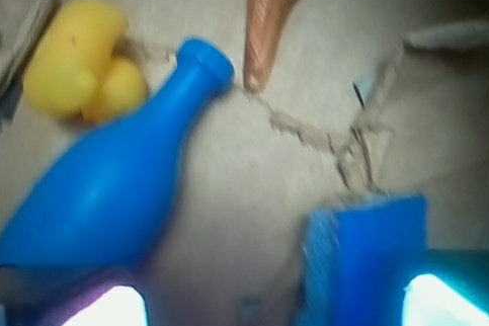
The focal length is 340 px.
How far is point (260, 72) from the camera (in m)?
0.104
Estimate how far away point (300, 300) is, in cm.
9.9
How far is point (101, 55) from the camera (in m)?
0.079
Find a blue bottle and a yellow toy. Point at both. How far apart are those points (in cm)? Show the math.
Blue bottle: pixel (97, 211), depth: about 7.7 cm
Yellow toy: pixel (75, 76), depth: about 7.7 cm
Offset across the image: about 3.2 cm
Depth offset = 7.7 - 7.7 = 0.0 cm
Straight-line distance = sqrt(offset across the image^2 + depth offset^2) = sqrt(3.2^2 + 0.0^2) = 3.2 cm
